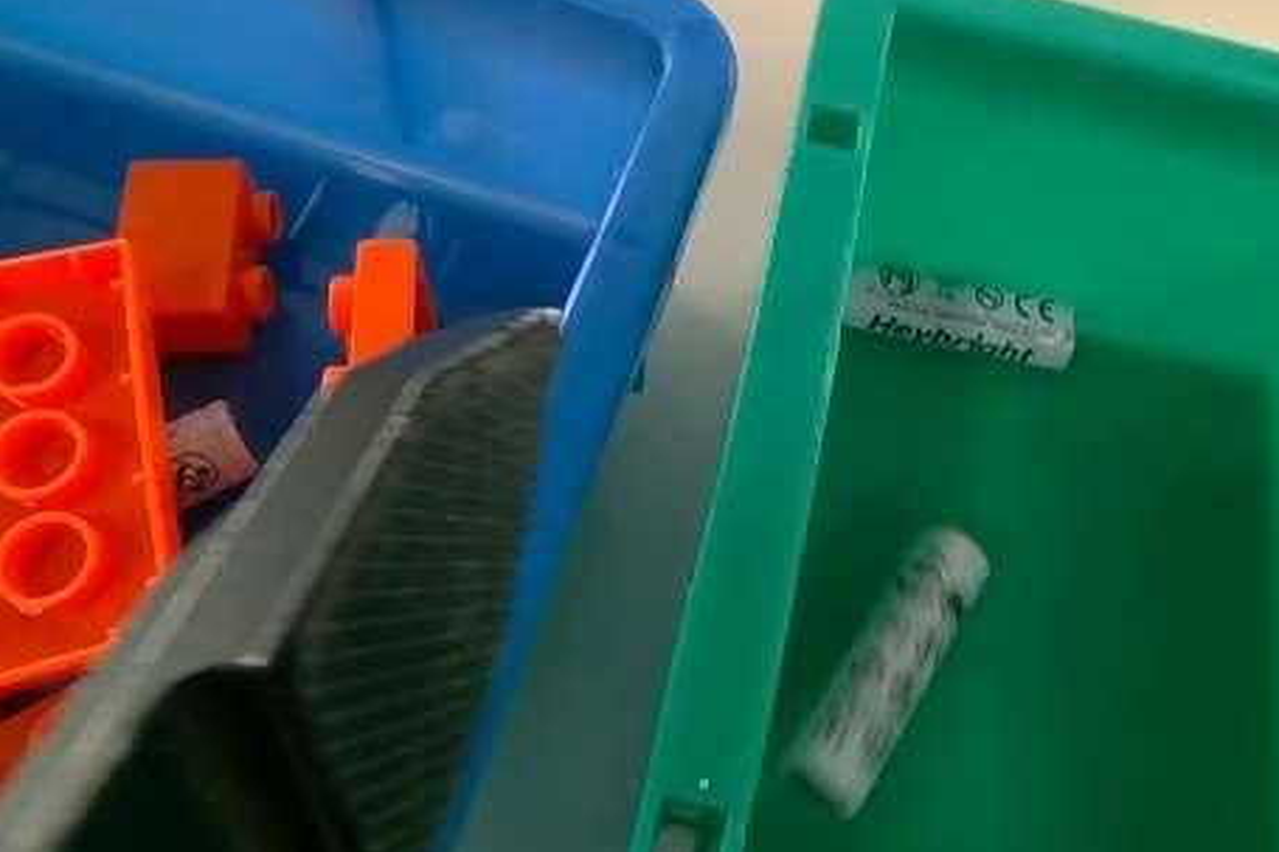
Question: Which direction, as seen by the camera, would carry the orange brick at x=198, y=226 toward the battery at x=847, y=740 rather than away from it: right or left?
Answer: Right.

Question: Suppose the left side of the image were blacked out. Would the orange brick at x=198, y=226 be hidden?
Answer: Yes.

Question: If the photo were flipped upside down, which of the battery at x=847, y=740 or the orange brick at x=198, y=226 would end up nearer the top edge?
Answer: The battery.

